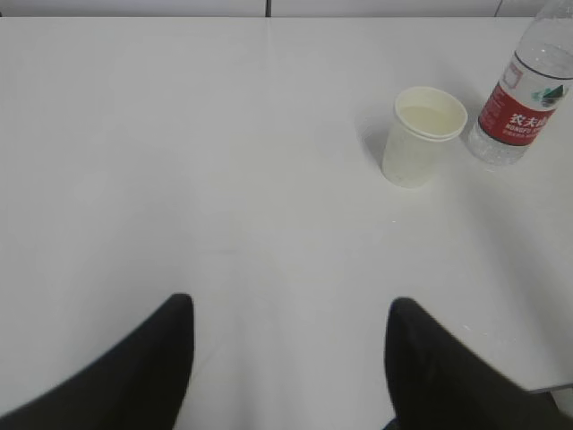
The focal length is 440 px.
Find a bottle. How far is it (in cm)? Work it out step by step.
Position in the image: (523, 103)
Edge pixels: (504, 69), (560, 101)
Span in the image = sqrt((560 - 504)**2 + (101 - 69)**2) = 64 px
True span ~ 5.9 cm
Depth = focal length * true span / span in the image = 440 * 5.9 / 64 = 40.6 cm
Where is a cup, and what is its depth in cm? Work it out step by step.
Position in the image: (421, 137)
Edge pixels: (411, 187), (436, 89)
Span in the image = sqrt((436 - 411)**2 + (187 - 89)**2) = 101 px
True span ~ 9.9 cm
Depth = focal length * true span / span in the image = 440 * 9.9 / 101 = 43.1 cm
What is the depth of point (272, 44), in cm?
62.2
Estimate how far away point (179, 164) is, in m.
0.461
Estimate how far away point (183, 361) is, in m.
0.109
